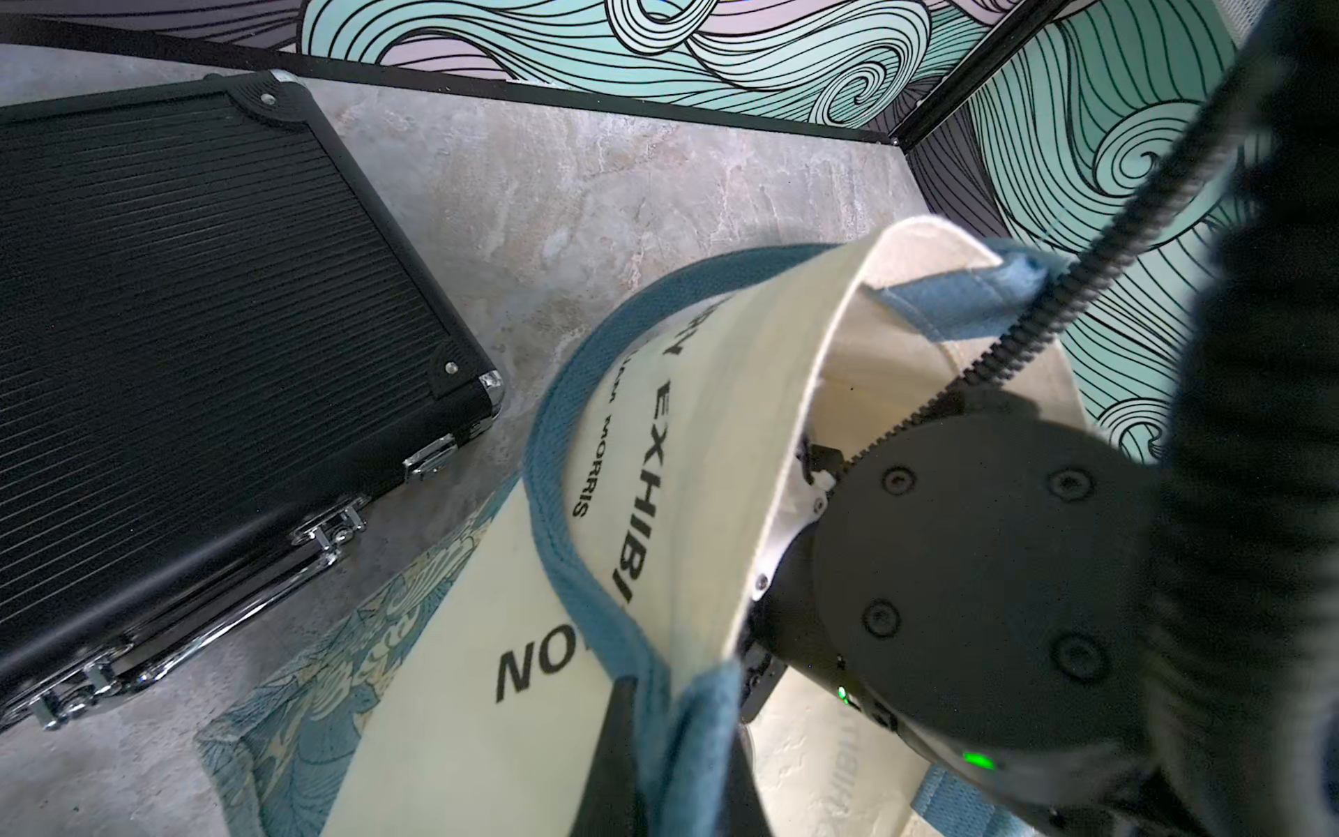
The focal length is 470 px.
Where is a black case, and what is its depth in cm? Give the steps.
Location: (244, 364)
Opposite edges: (251, 74), (251, 602)
Span in the image = 602 - 74 = 528 px
Actual span ≈ 24.8 cm
Distance from the camera = focal length × actual span / span in the image = 470 × 24.8 / 528 = 22.1 cm
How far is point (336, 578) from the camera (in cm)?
24.9
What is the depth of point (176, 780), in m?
0.203
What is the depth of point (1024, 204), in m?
0.629
